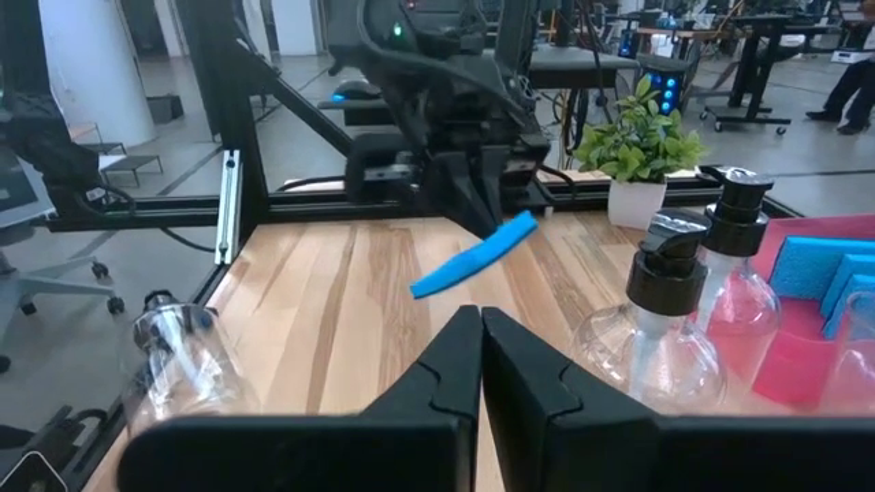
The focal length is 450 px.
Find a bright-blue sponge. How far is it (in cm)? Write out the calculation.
Pixel: (810, 257)
Opposite edges: (820, 300), (824, 240)
Apparent size = √((824 − 820)² + (300 − 240)²) = 60 px
Actual size ≈ 6.1 cm
Depth = focal length × actual size ÷ apparent size = 450 × 6.1 ÷ 60 = 45.8 cm
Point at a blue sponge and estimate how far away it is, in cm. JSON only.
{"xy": [852, 265], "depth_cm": 39.8}
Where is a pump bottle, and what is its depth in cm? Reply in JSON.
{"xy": [639, 347], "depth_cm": 21.5}
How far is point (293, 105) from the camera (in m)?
0.567
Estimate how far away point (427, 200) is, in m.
0.382
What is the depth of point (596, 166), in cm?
55.6
